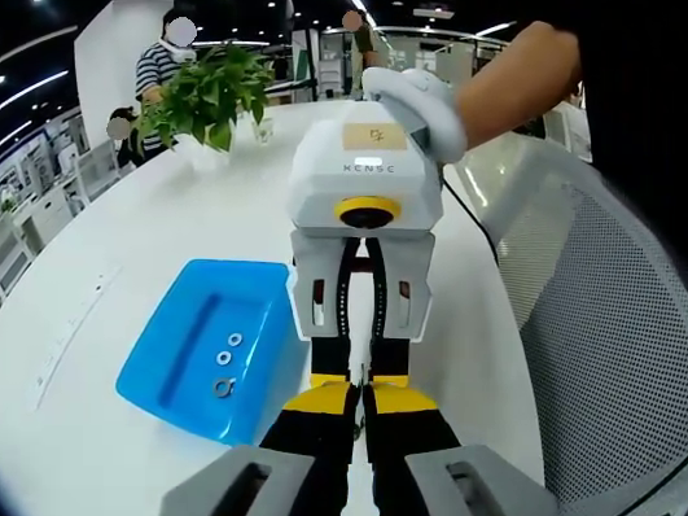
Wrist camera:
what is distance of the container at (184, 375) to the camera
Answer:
approximately 8.4 in
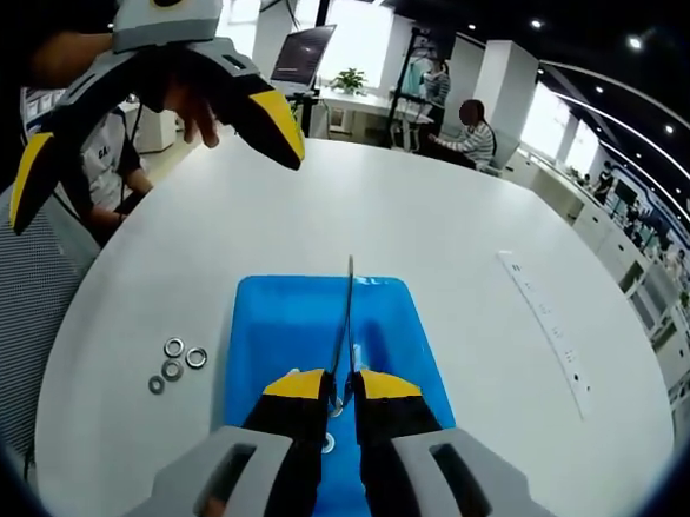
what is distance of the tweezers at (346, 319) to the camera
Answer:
approximately 7.9 in
